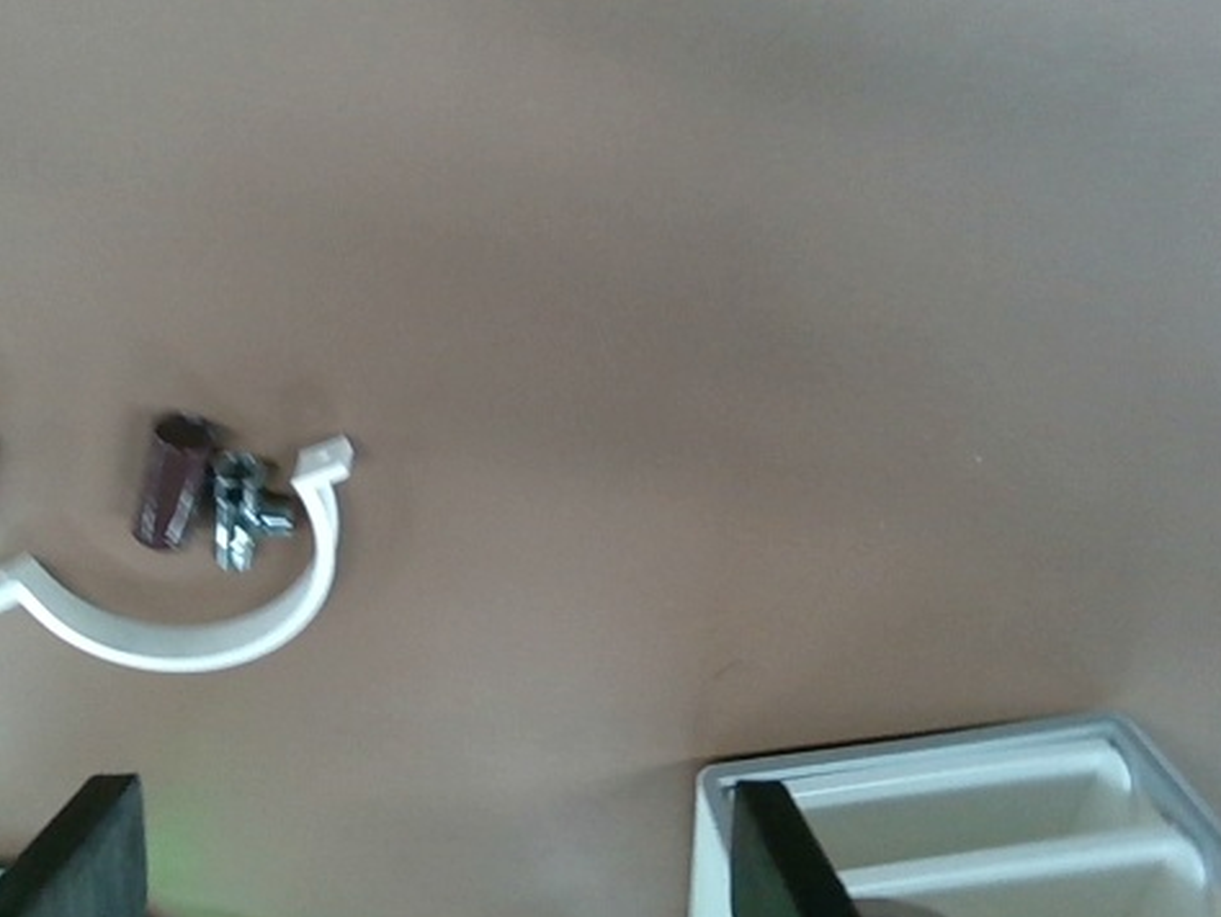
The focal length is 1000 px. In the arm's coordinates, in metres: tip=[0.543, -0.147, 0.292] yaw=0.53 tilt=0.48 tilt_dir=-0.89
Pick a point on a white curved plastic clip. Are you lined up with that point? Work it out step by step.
White curved plastic clip: at (140, 645)
Going straight down, the gripper lands at: (411, 224)
Offset right in the picture ≈ -0.156 m
Offset up in the picture ≈ -0.213 m
Picture right, in the arm's axes = (cos(yaw), sin(yaw)) = (cos(0.53), sin(0.53)) = (0.863, 0.506)
Picture up, in the arm's axes = (-sin(yaw), cos(yaw)) = (-0.506, 0.863)
Move = offset right × picture right + offset up × picture up = -0.156 × (0.863, 0.506) + (-0.213) × (-0.506, 0.863) = (-0.027, -0.263) m
Goal = tip + move = (0.543, -0.147) + (-0.027, -0.263) = (0.516, -0.410) m
Length of the move = √((-0.027)² + (-0.263)²) = 0.264 m
Lined up (within 0.02 m)? 0.264 ≥ 0.02, so no
